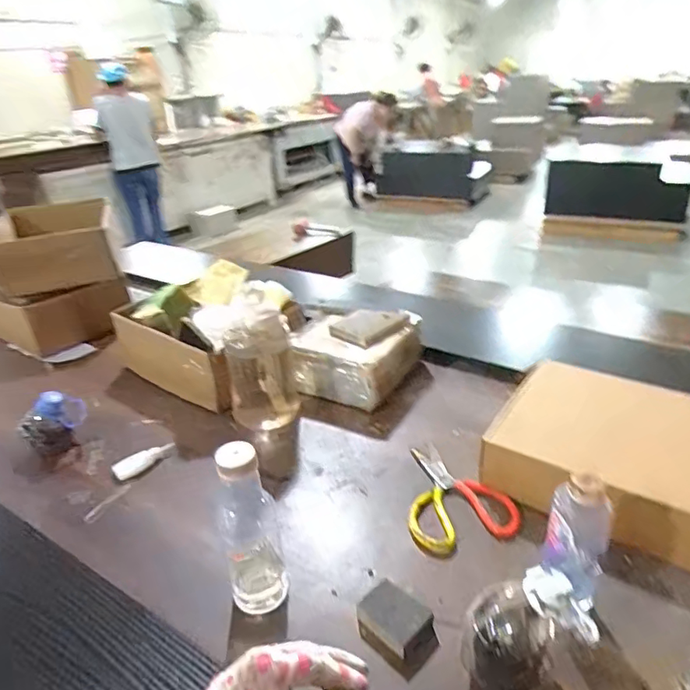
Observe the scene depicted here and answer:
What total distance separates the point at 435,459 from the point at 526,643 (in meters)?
0.342

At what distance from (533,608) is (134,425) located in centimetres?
71.0

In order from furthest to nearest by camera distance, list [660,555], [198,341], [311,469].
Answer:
1. [198,341]
2. [311,469]
3. [660,555]

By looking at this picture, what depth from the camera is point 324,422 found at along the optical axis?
3.019 feet

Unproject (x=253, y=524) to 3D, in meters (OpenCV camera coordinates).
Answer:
(-0.096, 0.190, 0.558)

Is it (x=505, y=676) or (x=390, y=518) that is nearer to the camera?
(x=505, y=676)

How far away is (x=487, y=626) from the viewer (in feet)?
1.592

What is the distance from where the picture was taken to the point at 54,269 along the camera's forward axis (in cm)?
122.5

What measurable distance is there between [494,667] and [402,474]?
323 mm

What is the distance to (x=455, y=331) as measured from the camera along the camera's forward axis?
4.160ft

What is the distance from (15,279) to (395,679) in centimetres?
117.9

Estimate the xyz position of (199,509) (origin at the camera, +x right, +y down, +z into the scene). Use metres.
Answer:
(-0.199, 0.227, 0.728)

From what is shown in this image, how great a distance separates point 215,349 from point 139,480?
238 mm

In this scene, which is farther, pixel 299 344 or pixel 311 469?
pixel 299 344

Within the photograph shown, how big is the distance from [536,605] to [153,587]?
0.448 m

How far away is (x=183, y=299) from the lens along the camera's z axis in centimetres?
114.9

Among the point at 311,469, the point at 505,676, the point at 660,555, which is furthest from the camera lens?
the point at 311,469

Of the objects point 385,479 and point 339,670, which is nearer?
point 339,670

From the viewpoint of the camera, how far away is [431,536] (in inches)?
26.16

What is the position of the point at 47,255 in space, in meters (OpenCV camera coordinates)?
(-0.666, -0.200, 1.204)

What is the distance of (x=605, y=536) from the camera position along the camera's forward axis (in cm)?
50.3

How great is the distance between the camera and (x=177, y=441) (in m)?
0.877

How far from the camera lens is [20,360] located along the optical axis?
45.48 inches
